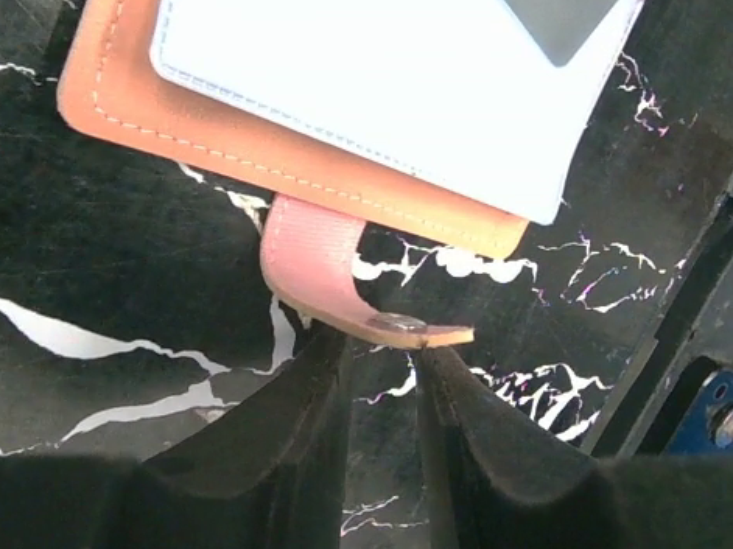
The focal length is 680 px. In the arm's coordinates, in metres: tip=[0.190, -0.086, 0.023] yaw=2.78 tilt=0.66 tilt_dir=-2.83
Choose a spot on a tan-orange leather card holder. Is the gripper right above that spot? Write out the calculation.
Tan-orange leather card holder: pixel (120, 101)
Going straight down, the gripper lands at: (364, 327)
Offset right in the picture ≈ -0.045 m
Offset up in the picture ≈ 0.060 m
Picture right, in the arm's axes = (cos(yaw), sin(yaw)) = (cos(2.78), sin(2.78)) = (-0.935, 0.354)
Picture up, in the arm's axes = (-sin(yaw), cos(yaw)) = (-0.354, -0.935)
Move = offset right · picture right + offset up · picture up = -0.045 · (-0.935, 0.354) + 0.060 · (-0.354, -0.935) = (0.021, -0.072) m
Target = tip + move = (0.190, -0.086) + (0.021, -0.072) = (0.211, -0.158) m
Distance to move = √(0.021² + (-0.072)²) = 0.075 m
Lined up (within 0.02 m)? 0.075 ≥ 0.02, so no
